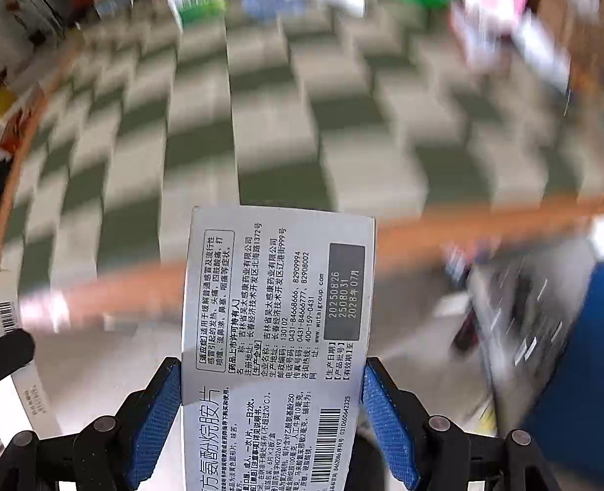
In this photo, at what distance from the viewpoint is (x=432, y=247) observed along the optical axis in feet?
0.771

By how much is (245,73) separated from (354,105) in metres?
0.130

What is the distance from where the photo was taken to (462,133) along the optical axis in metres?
0.249

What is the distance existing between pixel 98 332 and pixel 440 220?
122.5 cm

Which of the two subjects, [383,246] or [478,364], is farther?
[478,364]

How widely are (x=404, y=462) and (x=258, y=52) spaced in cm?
39.3

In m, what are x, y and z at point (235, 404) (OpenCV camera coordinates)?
(-0.023, 0.055, 0.095)

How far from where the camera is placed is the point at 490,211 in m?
0.232

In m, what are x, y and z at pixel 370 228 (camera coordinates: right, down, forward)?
(0.025, -0.006, 0.108)

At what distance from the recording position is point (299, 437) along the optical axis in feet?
0.313

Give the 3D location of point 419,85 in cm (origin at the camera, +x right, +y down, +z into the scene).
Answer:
(12.6, -17.1, 27.4)

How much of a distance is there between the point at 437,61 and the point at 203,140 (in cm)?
28.4

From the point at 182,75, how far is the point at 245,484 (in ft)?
1.313

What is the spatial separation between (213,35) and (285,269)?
0.409 m

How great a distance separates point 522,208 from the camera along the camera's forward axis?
23.3 centimetres

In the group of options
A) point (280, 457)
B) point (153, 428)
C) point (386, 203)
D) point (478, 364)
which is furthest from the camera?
point (478, 364)

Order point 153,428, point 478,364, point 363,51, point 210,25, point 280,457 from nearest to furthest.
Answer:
point 153,428 → point 280,457 → point 363,51 → point 210,25 → point 478,364

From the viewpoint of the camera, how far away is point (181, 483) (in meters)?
0.754

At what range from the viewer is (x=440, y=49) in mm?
300

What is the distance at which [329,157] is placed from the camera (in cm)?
24.6

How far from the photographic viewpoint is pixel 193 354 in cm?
9.6

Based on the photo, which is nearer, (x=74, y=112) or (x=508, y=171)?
(x=508, y=171)

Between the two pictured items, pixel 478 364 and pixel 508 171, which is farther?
pixel 478 364
